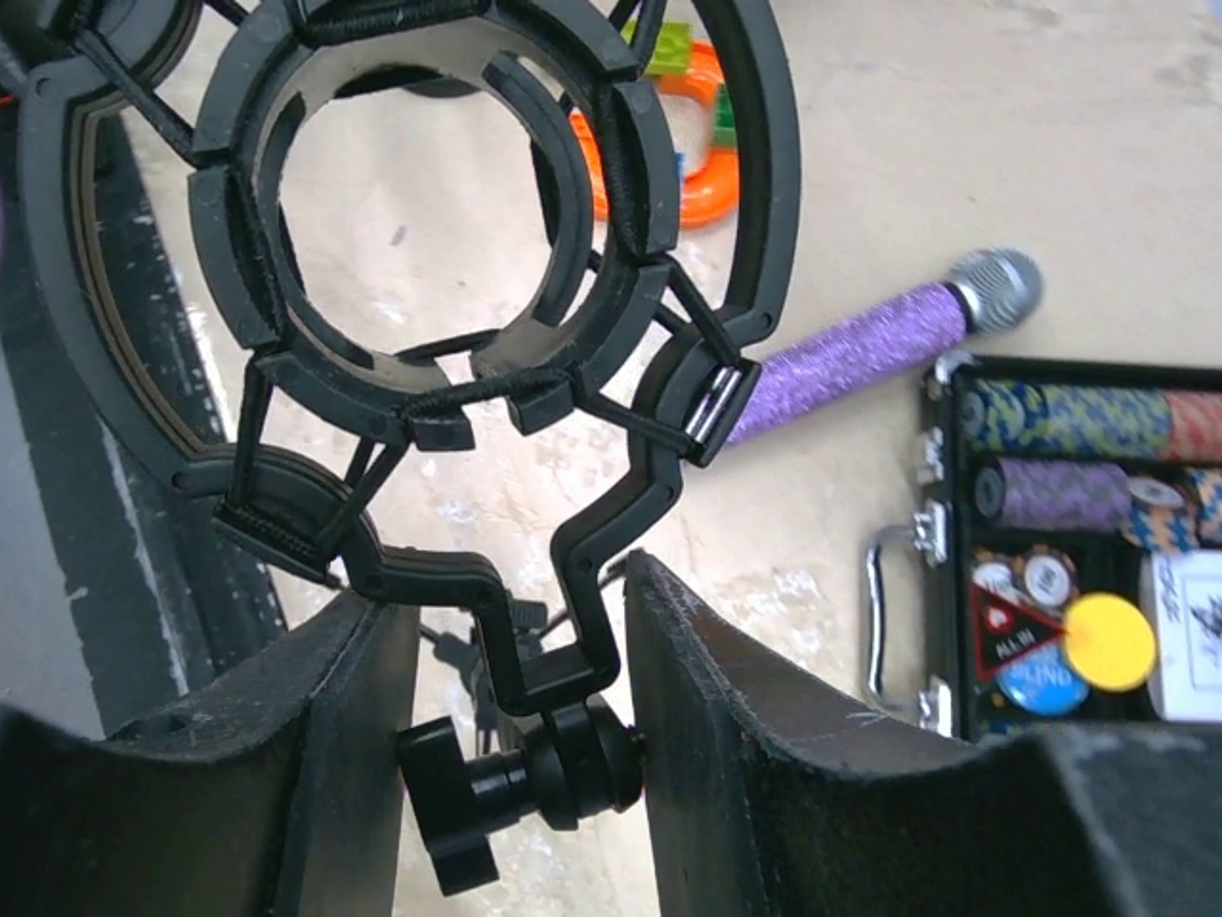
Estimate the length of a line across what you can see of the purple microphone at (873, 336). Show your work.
True size ≈ 3.8 cm
Endpoints: (863, 312), (889, 374)
Apparent size = √((889 - 863)² + (374 - 312)²) = 67 px
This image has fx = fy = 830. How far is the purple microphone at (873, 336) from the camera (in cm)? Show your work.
Depth = focal length × true size / apparent size = 830 × 3.8 / 67 = 47.1 cm
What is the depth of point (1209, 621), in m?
0.446
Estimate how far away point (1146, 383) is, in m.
0.468
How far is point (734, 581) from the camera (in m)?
0.480
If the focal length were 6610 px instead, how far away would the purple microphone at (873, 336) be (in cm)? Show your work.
Depth = focal length × true size / apparent size = 6610 × 3.8 / 67 = 374.9 cm
